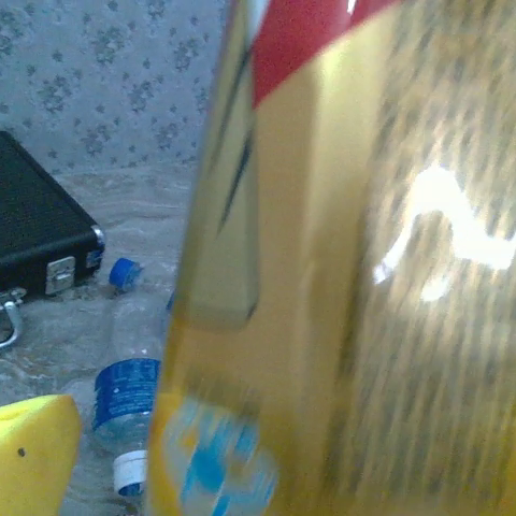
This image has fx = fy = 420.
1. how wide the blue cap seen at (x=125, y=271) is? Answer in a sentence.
The span of the blue cap seen at (x=125, y=271) from edge to edge is 0.028 m.
